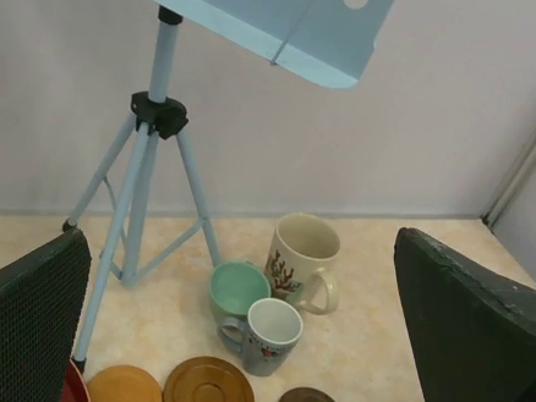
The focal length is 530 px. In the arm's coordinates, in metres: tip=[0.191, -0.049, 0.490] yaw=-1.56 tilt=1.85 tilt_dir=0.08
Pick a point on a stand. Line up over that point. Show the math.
Stand: pixel (158, 120)
Going straight down, the gripper lands: below the picture
Offset right in the picture ≈ -0.050 m
Offset up in the picture ≈ 0.376 m
Picture right, in the arm's axes = (cos(yaw), sin(yaw)) = (cos(-1.56), sin(-1.56)) = (0.011, -1.000)
Picture up, in the arm's axes = (-sin(yaw), cos(yaw)) = (1.000, 0.011)
Move = offset right * picture right + offset up * picture up = -0.050 * (0.011, -1.000) + 0.376 * (1.000, 0.011) = (0.375, 0.054) m
New position = tip + move = (0.191, -0.049) + (0.375, 0.054) = (0.566, 0.005) m
Distance to move = sqrt(0.375^2 + 0.054^2) = 0.379 m
Lined up before moving (within 0.02 m)? 0.379 >= 0.02, so no
